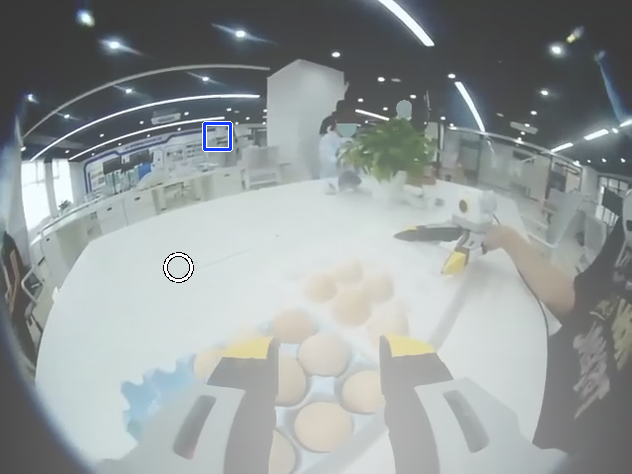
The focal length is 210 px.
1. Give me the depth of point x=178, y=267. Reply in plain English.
Relative to the camera, point x=178, y=267 sits at a depth of 35.9 centimeters.
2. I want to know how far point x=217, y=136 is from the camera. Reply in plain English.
The distance between the camera and point x=217, y=136 comes out to 473.0 centimeters.
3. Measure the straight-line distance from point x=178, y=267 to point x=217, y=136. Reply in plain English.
Taking depth into account, point x=178, y=267 and point x=217, y=136 are 589.0 centimeters apart.
